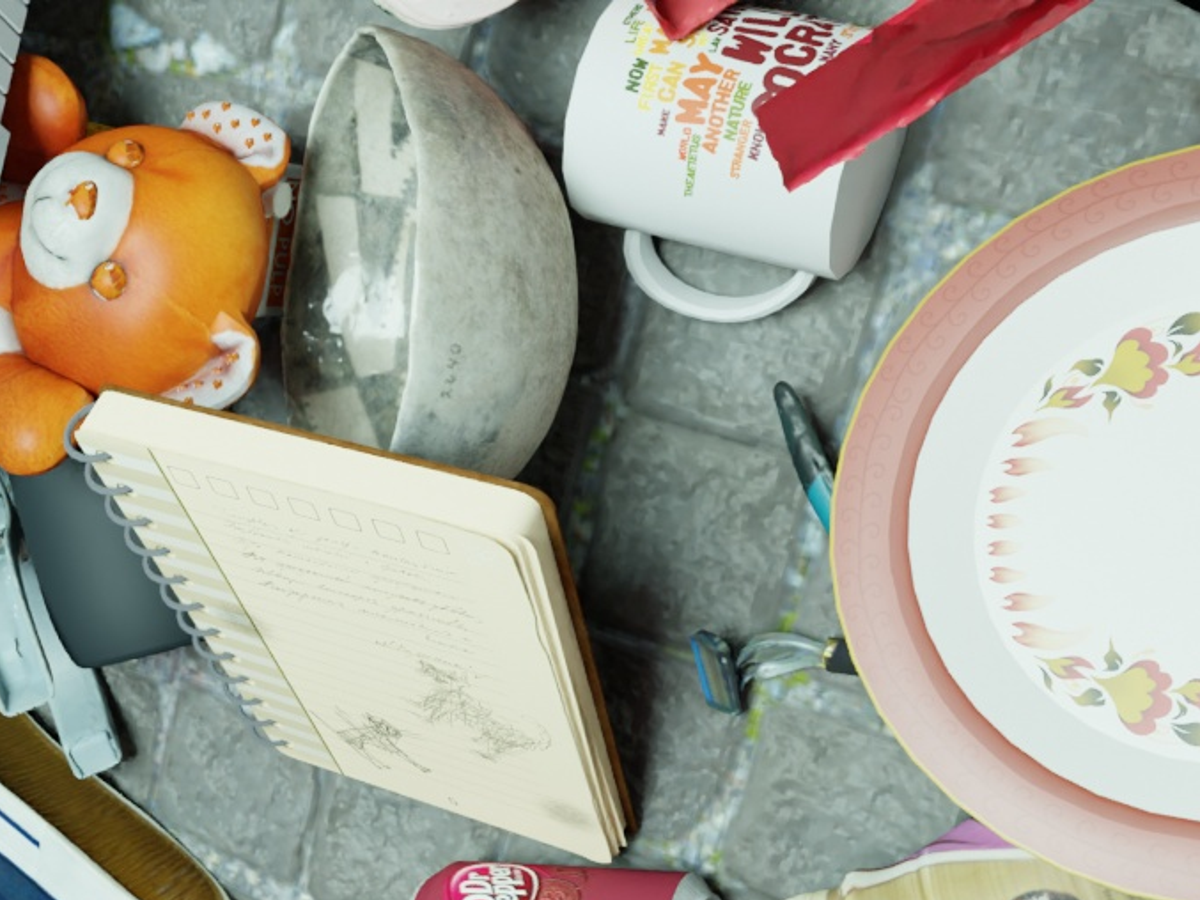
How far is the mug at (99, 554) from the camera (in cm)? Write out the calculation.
Opposite edges: (26, 476), (138, 659)
Real size ≈ 8.9 cm
Size in pixels = √((138 - 26)² + (659 - 476)²) = 215 px
Focal length ≈ 1630 px
Depth = focal length · real size / size in pixels = 1630 · 8.9 / 215 = 67.5 cm
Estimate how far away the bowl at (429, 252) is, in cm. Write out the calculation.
Opposite edges: (423, 40), (423, 459)
Real size ≈ 14.5 cm
Size in pixels = 459 - 40 = 419 px
Depth = focal length · real size / size in pixels = 1630 · 14.5 / 419 = 56.4 cm
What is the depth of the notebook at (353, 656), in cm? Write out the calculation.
Opposite edges: (99, 398), (626, 842)
Real size ≈ 24.1 cm
Size in pixels = √((626 - 99)² + (842 - 398)²) = 689 px
Depth = focal length · real size / size in pixels = 1630 · 24.1 / 689 = 57.0 cm
